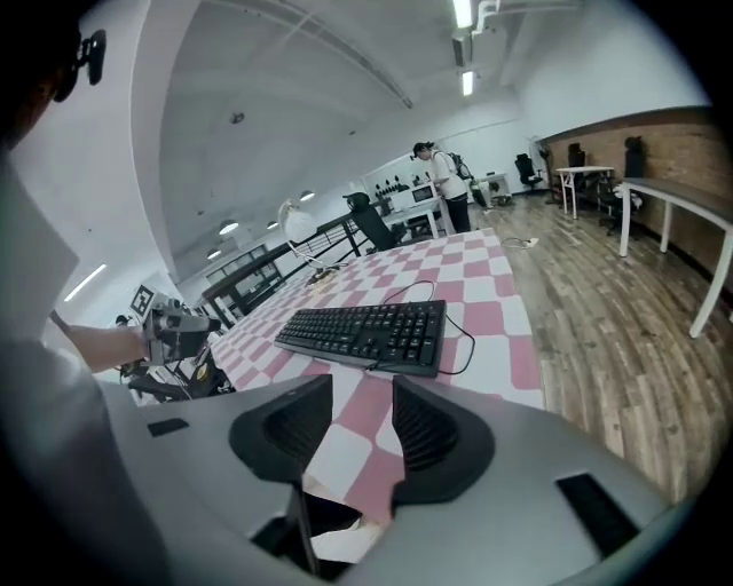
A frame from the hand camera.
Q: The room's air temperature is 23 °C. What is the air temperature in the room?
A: The air temperature in the room is 23 °C.
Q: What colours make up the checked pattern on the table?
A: Pink and white
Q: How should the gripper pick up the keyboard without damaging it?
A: Grip it gently by its edges, away from the keys, and take care not to pull on its cable.
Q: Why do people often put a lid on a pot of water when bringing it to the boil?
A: The lid traps heat and steam, so the water boils sooner and uses less energy.
Q: What's the depth to pixel 418,135 (metres)?
A: 4.49 metres
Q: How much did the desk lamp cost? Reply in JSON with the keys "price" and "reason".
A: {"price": null, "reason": "The photo can't show what the lamp cost."}
